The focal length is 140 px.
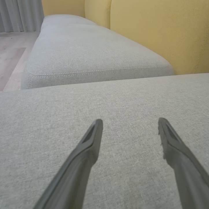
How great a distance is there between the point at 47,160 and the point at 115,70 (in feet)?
1.277

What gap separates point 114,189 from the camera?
113 mm

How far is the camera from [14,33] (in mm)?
2922

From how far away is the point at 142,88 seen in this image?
0.271 metres

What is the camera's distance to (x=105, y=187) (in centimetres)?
11.6

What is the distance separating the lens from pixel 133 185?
114 millimetres

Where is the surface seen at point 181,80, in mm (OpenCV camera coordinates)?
(179, -57, 309)

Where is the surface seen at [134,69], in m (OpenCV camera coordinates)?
(0.109, -0.123, 0.497)

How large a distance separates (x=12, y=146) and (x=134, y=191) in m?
0.132

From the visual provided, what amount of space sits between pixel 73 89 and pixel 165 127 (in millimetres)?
219

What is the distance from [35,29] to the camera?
3134mm

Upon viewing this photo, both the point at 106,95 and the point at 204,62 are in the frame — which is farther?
the point at 204,62

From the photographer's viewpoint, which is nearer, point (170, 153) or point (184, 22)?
point (170, 153)

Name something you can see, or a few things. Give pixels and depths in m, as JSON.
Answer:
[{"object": "yellow backrest", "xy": [187, 31], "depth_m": 0.512}]

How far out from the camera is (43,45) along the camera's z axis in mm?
645

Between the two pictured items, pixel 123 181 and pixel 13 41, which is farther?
pixel 13 41

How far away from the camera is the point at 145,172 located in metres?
0.122

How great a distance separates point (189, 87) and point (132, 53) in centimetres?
34.5
